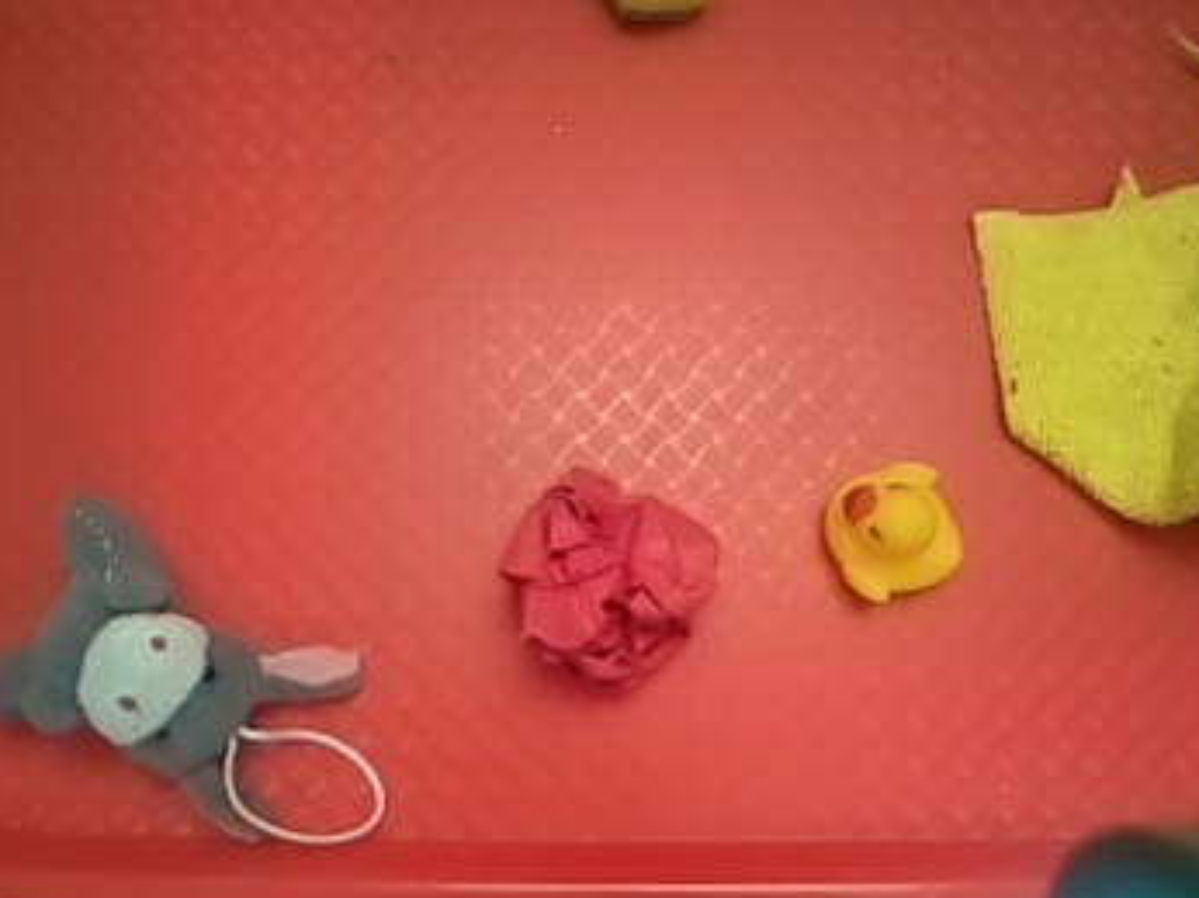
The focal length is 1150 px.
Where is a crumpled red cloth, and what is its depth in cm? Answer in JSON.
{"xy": [604, 577], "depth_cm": 26.6}
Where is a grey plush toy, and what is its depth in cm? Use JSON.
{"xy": [129, 667], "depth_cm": 28.1}
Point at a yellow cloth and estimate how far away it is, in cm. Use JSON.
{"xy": [1197, 303], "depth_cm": 29.5}
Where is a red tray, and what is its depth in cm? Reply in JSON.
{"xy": [618, 868], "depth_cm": 29.2}
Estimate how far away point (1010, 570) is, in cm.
30.6
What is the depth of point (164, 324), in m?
0.311
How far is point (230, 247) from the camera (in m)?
0.313
